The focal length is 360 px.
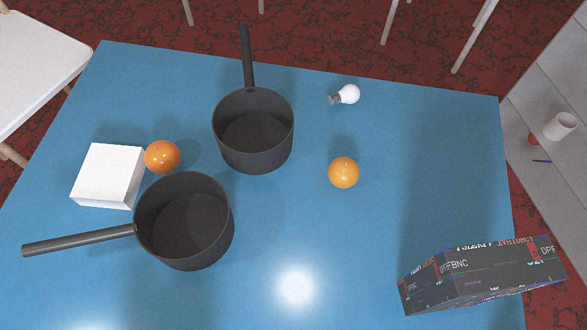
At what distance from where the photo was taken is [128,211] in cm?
74.6

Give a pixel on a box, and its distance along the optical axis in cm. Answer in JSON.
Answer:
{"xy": [109, 177], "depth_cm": 73.1}

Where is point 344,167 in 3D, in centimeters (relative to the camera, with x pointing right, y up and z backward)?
(10.3, -0.5, -73.6)

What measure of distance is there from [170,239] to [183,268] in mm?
77

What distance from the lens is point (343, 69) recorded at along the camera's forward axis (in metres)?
1.794

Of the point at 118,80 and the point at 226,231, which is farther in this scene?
the point at 118,80

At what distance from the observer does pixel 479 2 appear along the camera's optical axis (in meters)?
2.053

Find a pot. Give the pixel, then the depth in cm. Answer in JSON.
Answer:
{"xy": [253, 122], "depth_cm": 85.3}

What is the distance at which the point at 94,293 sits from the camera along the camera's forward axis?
0.669 metres

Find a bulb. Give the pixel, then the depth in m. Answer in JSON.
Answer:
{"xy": [345, 95], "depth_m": 0.854}

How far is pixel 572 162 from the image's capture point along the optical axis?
4.378ft

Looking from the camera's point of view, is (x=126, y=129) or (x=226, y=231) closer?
(x=226, y=231)

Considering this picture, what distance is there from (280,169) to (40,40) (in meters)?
1.012

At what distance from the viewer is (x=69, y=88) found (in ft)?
5.347

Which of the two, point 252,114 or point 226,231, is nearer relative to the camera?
point 226,231

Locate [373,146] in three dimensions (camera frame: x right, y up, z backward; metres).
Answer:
(0.184, 0.043, -0.833)

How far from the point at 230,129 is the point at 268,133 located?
3.50 inches

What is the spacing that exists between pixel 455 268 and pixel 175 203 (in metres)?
0.536

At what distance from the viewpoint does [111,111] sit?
2.837ft

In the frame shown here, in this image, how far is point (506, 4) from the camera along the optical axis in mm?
2049
